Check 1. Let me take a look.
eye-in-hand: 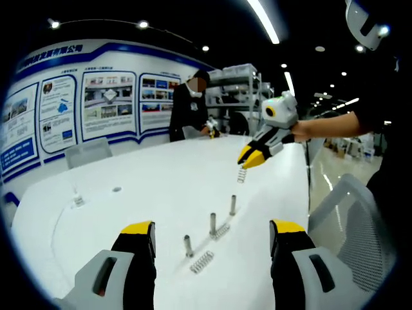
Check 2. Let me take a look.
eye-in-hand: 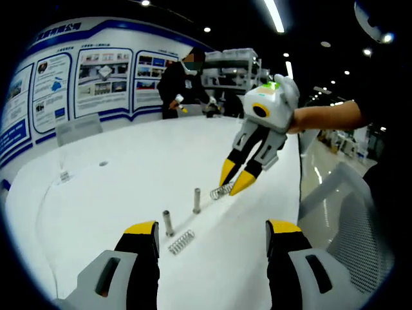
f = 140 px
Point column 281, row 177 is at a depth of forty-two centimetres.
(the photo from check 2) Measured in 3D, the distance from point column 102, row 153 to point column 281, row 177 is seventy-three centimetres.
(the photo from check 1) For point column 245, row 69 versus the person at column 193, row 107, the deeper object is point column 245, row 69.
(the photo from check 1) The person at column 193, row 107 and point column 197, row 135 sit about thirty-four centimetres from each other.
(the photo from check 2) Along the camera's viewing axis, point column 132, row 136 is seventy-one centimetres out.
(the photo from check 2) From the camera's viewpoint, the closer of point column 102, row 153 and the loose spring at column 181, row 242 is the loose spring at column 181, row 242.
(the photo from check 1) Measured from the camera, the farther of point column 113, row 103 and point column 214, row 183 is point column 113, row 103.
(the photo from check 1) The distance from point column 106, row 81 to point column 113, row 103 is forty centimetres.
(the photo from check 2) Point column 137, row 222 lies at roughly twenty-two centimetres from the camera.
